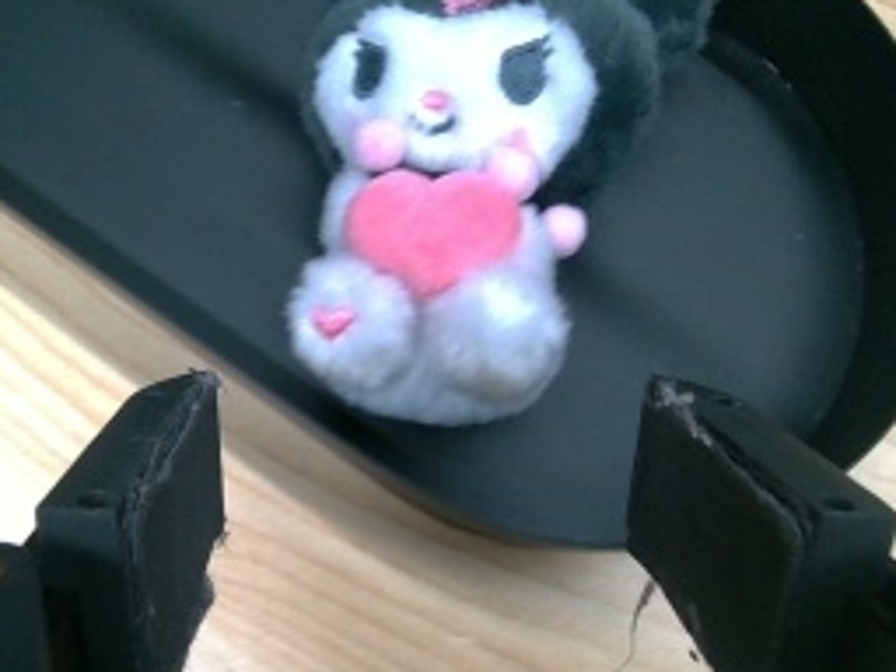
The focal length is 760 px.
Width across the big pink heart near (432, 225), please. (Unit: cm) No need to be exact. Around 2 cm
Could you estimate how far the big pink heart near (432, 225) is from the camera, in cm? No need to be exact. Around 14 cm
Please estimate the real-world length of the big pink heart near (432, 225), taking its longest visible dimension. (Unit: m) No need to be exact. Around 0.03 m
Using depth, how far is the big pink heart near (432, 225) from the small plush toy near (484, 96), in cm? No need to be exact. Around 3 cm
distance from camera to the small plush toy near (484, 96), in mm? Around 147 mm
